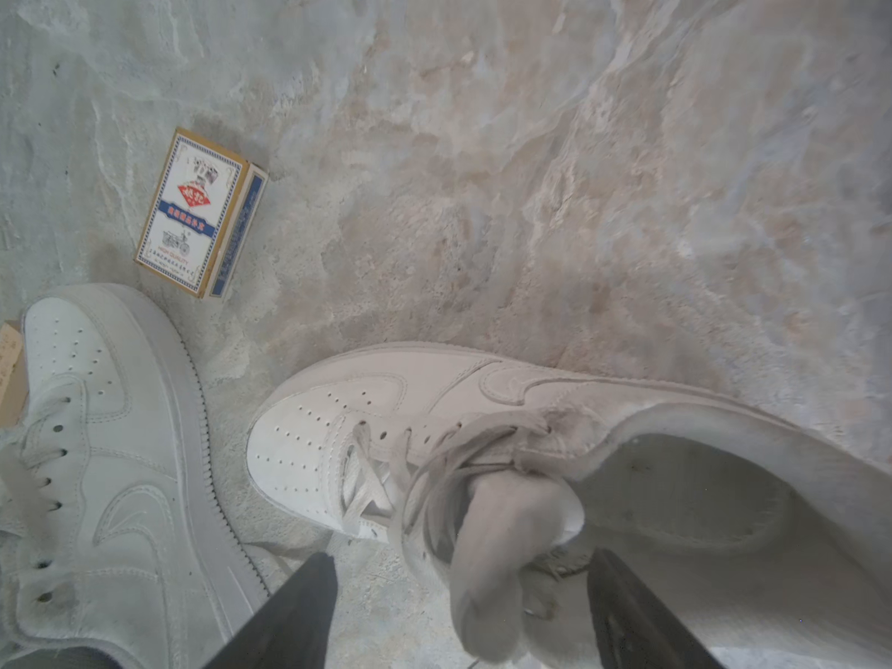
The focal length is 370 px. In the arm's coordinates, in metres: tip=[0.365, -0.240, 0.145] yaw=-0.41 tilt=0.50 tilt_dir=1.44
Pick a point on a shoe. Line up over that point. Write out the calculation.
Shoe: pixel (432, 468)
Where the gripper would land: (463, 563)
Offset right in the image ≈ -0.013 m
Offset up in the image ≈ 0.017 m
Image right, in the arm's axes = (cos(yaw), sin(yaw)) = (cos(-0.41), sin(-0.41)) = (0.917, -0.399)
Image up, in the arm's axes = (-sin(yaw), cos(yaw)) = (0.399, 0.917)
Move = offset right × image right + offset up × image up = -0.013 × (0.917, -0.399) + 0.017 × (0.399, 0.917) = (-0.005, 0.021) m
Target = tip + move = (0.365, -0.240) + (-0.005, 0.021) = (0.360, -0.219) m
Distance to move = √((-0.005)² + 0.021²) = 0.022 m
Lined up before the move (within 0.02 m)? 0.022 ≥ 0.02, so no
